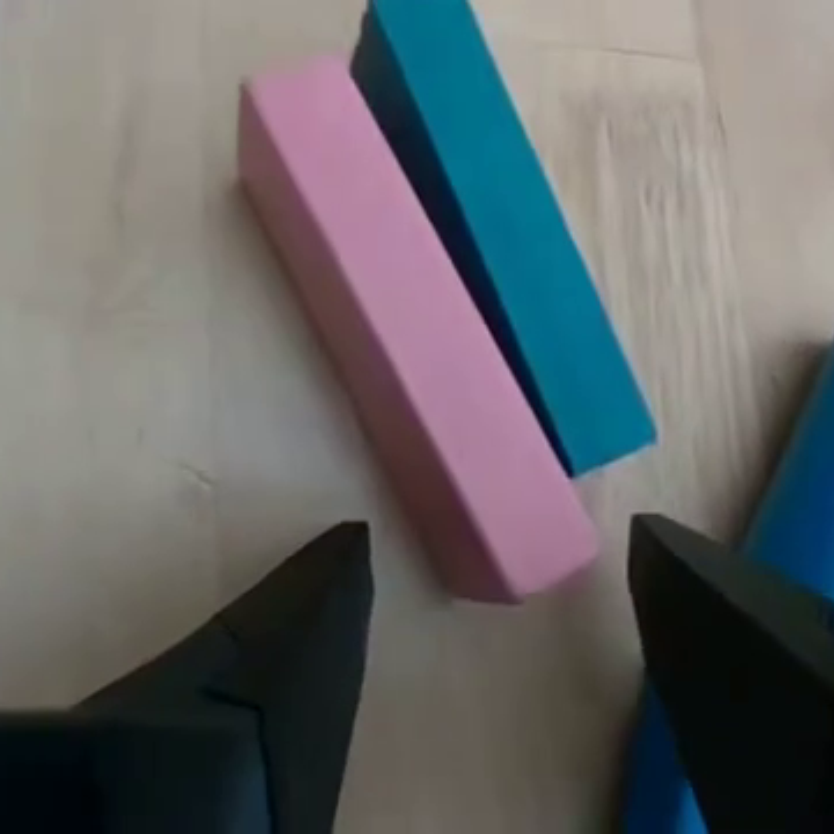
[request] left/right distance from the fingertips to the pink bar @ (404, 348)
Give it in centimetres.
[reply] 1.3 centimetres to the left
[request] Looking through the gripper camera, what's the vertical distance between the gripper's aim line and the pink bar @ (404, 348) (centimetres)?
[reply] 3.2 centimetres up
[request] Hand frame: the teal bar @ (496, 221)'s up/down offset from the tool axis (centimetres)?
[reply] 4.6 centimetres up
